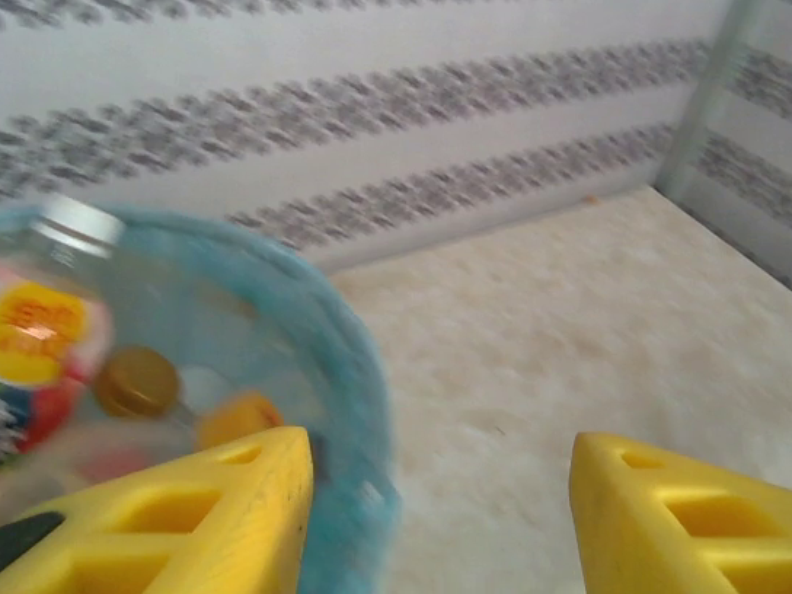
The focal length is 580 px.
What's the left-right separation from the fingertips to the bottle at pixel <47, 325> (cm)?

16.7 cm to the left, approximately.

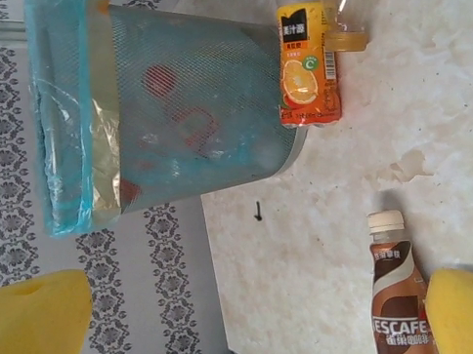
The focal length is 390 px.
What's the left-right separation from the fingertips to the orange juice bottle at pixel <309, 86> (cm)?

5.4 cm to the right, approximately.

